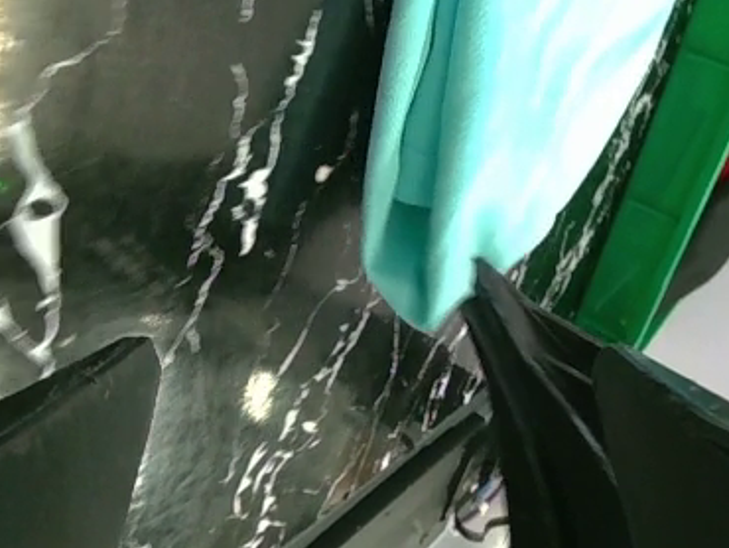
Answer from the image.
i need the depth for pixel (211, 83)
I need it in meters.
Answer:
0.178 m
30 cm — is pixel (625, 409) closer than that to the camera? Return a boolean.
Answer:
true
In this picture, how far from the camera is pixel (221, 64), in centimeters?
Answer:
17.7 cm
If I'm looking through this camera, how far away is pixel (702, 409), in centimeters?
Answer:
10.5 cm
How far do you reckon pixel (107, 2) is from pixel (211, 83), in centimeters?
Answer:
3.7 cm
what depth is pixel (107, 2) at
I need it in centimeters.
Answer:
14.5 cm
